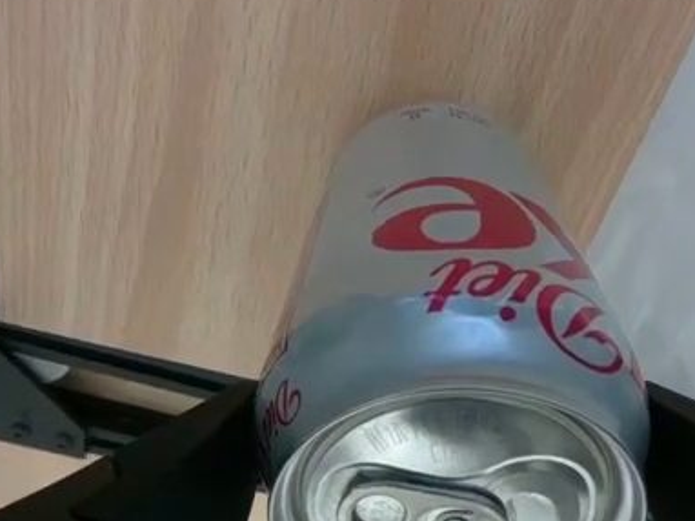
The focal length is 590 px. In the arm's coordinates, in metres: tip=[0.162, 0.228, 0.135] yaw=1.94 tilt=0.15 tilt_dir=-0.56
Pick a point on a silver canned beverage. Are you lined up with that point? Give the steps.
Silver canned beverage: pixel (452, 416)
Going straight down, the gripper lands at: (445, 409)
Error right in the picture ~ 0.001 m
Error up in the picture ~ 0.017 m
Picture right, in the arm's axes = (cos(yaw), sin(yaw)) = (cos(1.94), sin(1.94)) = (-0.361, 0.933)
Picture up, in the arm's axes = (-sin(yaw), cos(yaw)) = (-0.933, -0.361)
Move = error right * picture right + error up * picture up = 0.001 * (-0.361, 0.933) + 0.017 * (-0.933, -0.361) = (-0.016, -0.005) m
Target = tip + move = (0.162, 0.228) + (-0.016, -0.005) = (0.146, 0.223) m
Length of the move = sqrt((-0.016)**2 + (-0.005)**2) = 0.017 m
Lined up (within 0.02 m)? 0.017 < 0.02, so yes
